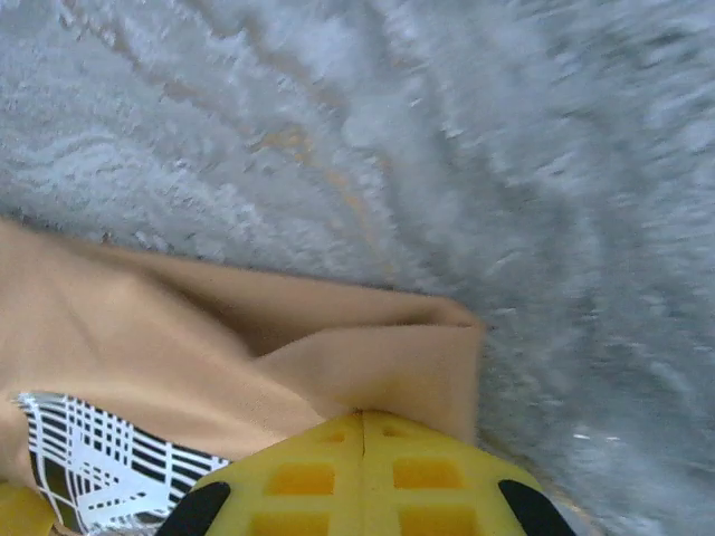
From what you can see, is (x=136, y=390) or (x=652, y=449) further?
(x=136, y=390)

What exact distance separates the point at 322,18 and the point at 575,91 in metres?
0.043

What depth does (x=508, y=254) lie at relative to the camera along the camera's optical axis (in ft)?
0.244

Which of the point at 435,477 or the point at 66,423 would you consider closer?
the point at 435,477

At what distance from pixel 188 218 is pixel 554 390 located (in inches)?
3.35

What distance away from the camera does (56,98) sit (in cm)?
10.6

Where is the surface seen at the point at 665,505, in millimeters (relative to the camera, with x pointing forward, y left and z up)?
(77, -54, -42)

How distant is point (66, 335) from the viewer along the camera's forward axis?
0.114m

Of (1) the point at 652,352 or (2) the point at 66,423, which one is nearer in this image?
(1) the point at 652,352

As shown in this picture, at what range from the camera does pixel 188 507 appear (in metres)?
0.058

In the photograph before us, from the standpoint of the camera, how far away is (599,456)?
0.079m

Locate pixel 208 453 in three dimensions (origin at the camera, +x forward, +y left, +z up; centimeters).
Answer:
(10.3, 3.6, -4.4)

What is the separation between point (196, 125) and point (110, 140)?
0.027m

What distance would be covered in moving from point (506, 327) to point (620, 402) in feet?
0.074

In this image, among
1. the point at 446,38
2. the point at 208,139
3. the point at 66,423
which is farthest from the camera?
the point at 66,423

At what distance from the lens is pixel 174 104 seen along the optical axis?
92 millimetres

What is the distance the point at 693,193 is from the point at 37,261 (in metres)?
0.146

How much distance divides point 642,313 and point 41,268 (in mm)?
139

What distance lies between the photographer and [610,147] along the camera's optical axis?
2.51 inches

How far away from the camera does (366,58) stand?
0.242 ft

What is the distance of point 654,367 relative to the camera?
71mm

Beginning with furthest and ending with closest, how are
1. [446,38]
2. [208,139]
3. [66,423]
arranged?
1. [66,423]
2. [208,139]
3. [446,38]

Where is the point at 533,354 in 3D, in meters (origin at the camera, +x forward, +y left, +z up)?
(0.078, -0.031, -0.015)
